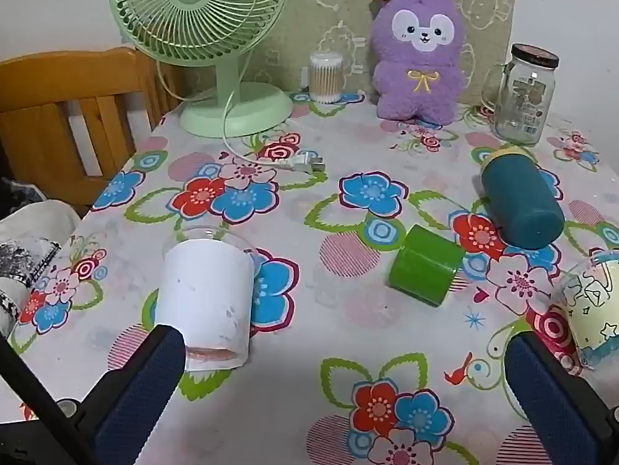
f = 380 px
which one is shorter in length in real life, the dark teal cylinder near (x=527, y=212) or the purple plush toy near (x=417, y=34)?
the dark teal cylinder
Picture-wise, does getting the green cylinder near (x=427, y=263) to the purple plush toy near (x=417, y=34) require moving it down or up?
up
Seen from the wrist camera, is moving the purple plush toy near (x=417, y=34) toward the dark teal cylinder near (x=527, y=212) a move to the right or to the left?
right
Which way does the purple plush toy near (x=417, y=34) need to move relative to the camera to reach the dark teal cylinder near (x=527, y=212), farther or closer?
closer
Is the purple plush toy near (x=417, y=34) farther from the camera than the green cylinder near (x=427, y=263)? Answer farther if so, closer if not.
farther
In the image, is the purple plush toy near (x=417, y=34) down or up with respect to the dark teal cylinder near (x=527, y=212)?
up
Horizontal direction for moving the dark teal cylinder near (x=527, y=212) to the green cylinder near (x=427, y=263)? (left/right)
left
